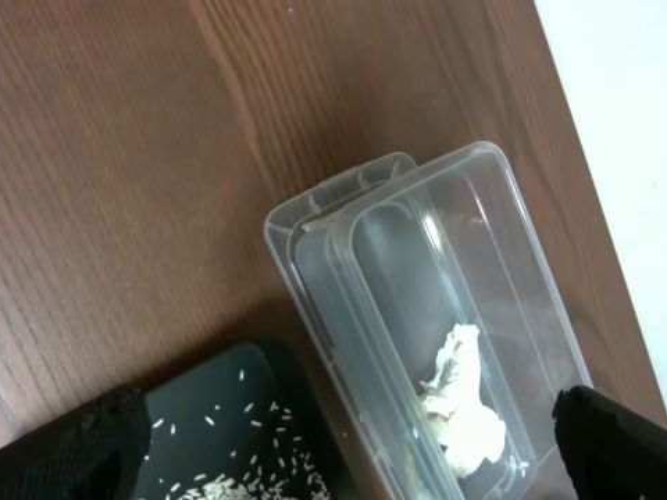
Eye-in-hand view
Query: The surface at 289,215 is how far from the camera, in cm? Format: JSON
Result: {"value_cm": 32.9}
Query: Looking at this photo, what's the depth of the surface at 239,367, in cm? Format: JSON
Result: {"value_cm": 30.5}
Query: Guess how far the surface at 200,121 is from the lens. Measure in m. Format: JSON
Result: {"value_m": 0.308}
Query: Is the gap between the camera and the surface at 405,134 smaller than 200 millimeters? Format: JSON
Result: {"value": false}
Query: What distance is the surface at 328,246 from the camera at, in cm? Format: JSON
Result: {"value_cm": 23.6}
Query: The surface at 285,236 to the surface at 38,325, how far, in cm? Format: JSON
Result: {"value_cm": 15.8}
